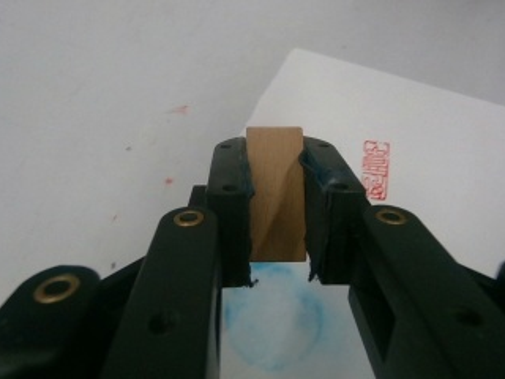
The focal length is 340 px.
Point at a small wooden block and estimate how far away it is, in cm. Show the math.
Location: (273, 142)
Opposite edges: (274, 129), (278, 262)
Span in the image = sqrt((278 - 274)^2 + (262 - 129)^2) = 133 px
Physical span: about 3.9 cm
Depth = focal length * physical span / span in the image = 340 * 3.9 / 133 = 10.0 cm
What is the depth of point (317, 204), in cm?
8.8
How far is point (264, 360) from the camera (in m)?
0.156
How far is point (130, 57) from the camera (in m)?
0.211
